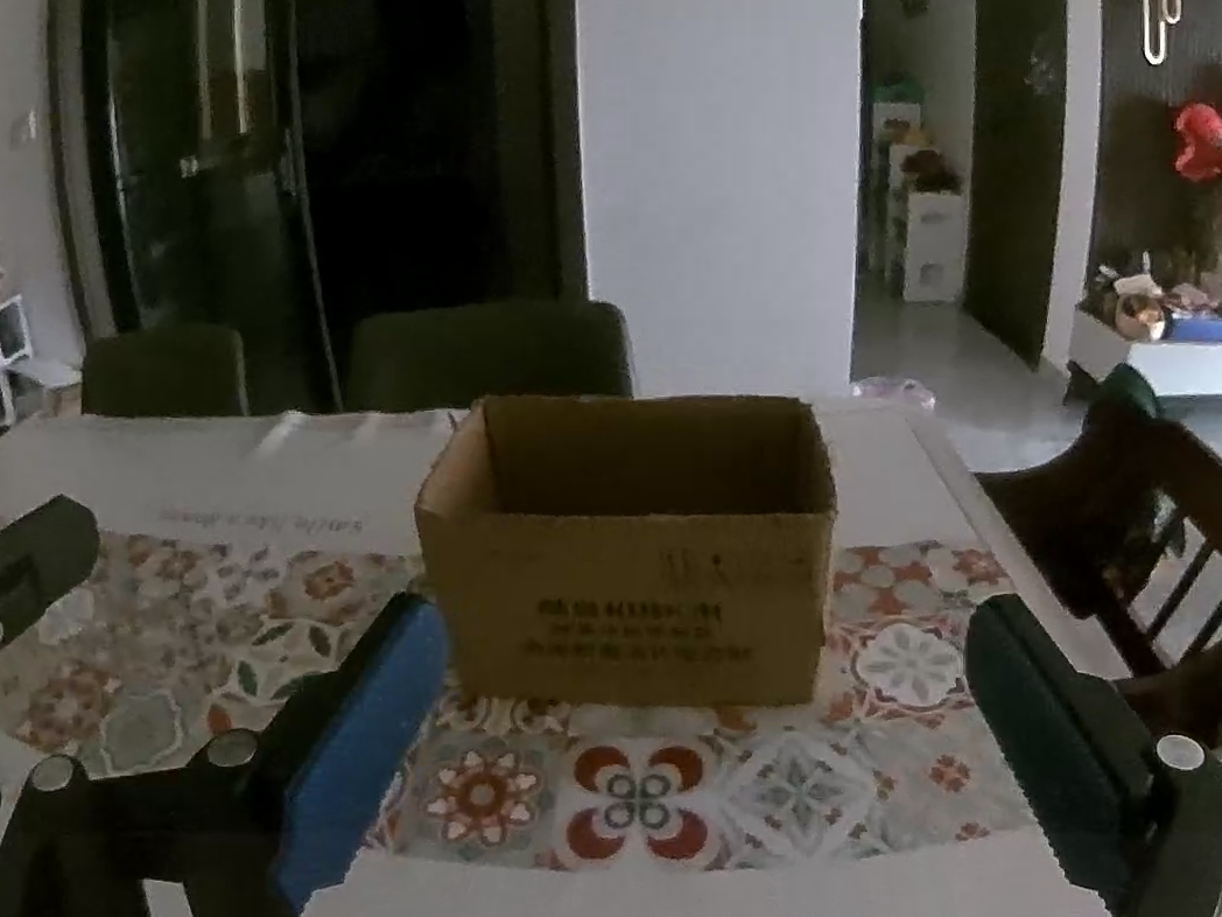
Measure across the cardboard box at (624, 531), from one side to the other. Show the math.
Physical size ≈ 20.1 cm
Edges: (624, 400), (624, 702)
Apparent size = 702 − 400 = 302 px
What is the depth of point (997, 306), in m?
3.204
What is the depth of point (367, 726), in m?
0.082
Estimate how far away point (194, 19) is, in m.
1.314
